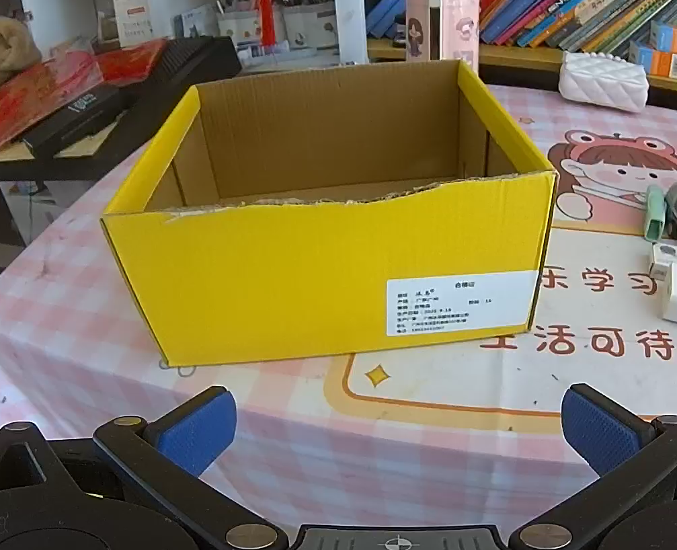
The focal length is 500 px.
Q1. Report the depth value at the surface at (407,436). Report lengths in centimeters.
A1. Estimated at 26.3 centimeters.

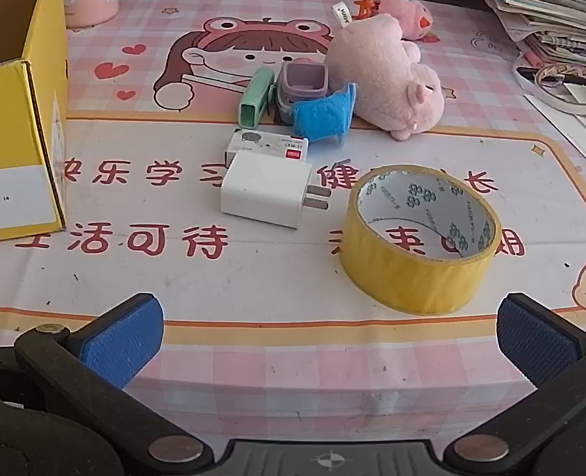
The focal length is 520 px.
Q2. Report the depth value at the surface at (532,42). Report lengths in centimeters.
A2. Estimated at 56.5 centimeters.

